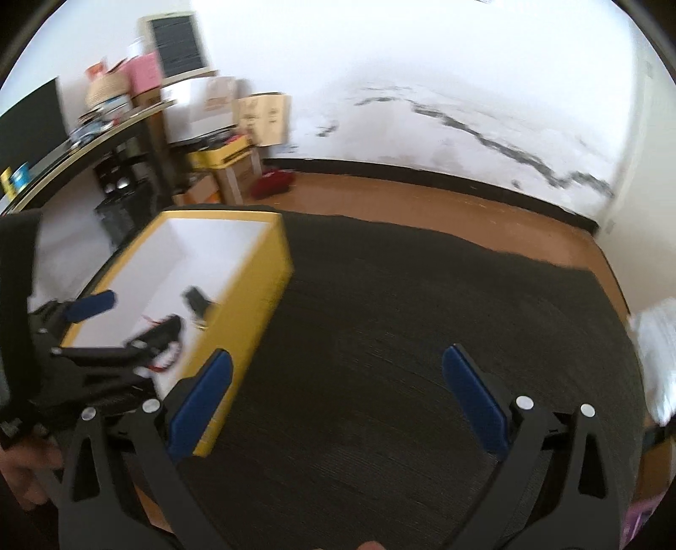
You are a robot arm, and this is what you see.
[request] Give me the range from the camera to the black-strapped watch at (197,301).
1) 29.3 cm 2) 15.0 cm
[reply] 1
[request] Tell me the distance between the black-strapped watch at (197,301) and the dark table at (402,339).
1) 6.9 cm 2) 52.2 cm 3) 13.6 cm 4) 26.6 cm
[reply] 4
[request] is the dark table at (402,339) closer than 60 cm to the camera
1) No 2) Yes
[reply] 2
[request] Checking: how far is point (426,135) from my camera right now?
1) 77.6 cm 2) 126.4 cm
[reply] 2
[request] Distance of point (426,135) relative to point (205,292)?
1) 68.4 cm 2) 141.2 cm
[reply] 2
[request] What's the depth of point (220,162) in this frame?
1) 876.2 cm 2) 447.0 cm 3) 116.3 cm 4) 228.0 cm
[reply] 3
